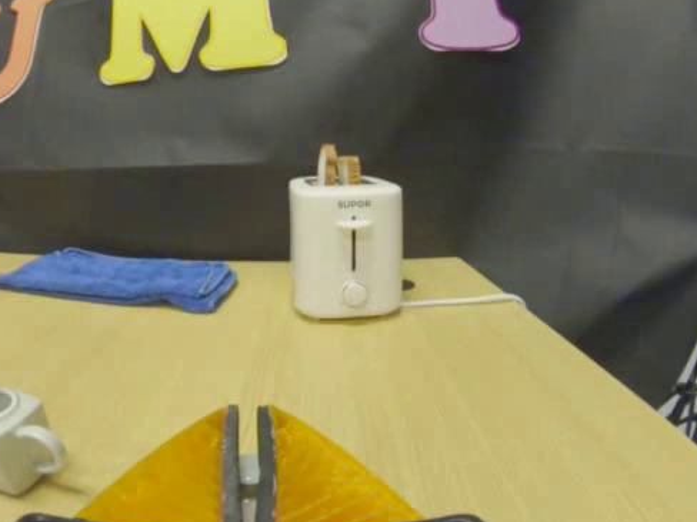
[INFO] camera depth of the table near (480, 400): 34 cm
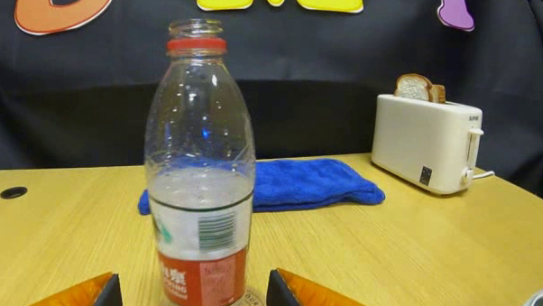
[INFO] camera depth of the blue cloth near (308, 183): 40 cm
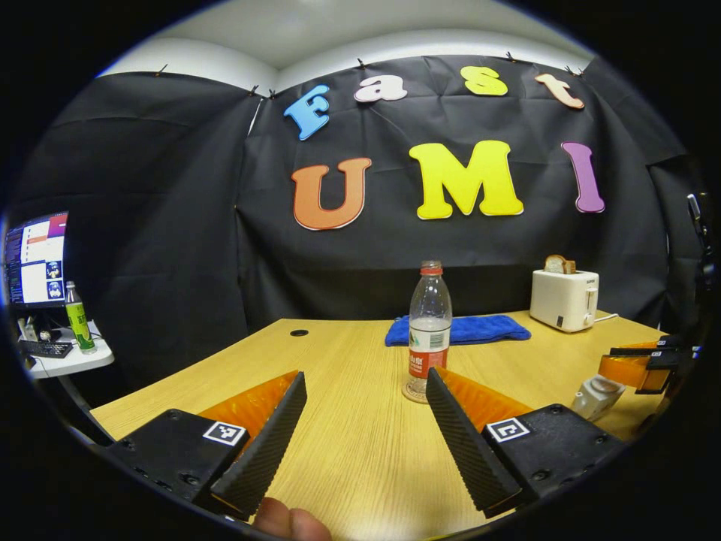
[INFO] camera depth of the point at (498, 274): 60 cm
